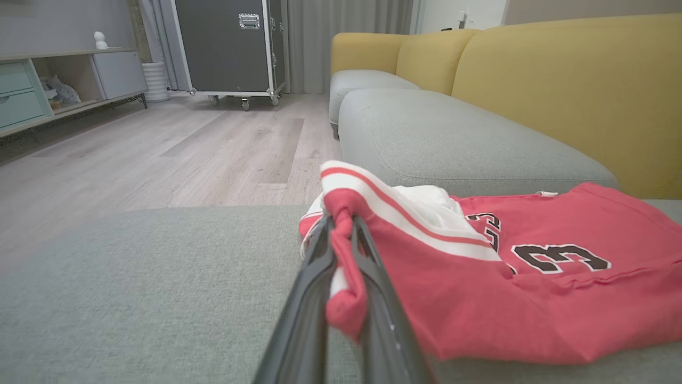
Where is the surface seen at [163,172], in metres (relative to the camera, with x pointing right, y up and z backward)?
(-0.830, 0.144, -1.204)

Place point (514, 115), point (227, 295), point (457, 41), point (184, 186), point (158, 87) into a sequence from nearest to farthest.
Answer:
1. point (227, 295)
2. point (514, 115)
3. point (184, 186)
4. point (457, 41)
5. point (158, 87)

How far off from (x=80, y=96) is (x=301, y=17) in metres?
2.23

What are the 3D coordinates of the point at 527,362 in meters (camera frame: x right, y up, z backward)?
(0.110, -0.094, -0.147)

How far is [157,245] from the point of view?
249 millimetres

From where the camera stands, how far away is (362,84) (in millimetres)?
1582

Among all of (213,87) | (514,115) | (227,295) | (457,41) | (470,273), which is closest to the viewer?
(470,273)

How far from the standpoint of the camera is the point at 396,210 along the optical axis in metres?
0.12

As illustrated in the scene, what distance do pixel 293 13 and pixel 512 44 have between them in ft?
8.82

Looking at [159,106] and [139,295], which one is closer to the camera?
[139,295]

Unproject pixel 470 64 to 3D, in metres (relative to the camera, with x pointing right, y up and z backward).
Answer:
(0.631, 0.674, -1.245)

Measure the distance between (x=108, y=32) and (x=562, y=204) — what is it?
3.32 metres

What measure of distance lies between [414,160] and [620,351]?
41.7 cm

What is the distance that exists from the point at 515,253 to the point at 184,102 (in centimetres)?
307.1

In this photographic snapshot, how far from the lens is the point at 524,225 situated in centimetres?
28.3

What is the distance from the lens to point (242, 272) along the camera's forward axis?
213 mm

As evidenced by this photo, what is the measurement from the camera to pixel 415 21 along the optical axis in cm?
284.7

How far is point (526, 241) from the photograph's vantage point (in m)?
0.25

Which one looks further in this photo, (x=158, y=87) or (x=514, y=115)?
(x=158, y=87)

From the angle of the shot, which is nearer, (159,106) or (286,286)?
(286,286)

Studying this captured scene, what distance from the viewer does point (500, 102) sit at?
3.348 ft

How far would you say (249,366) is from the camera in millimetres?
148

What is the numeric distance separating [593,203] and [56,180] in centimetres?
176.9
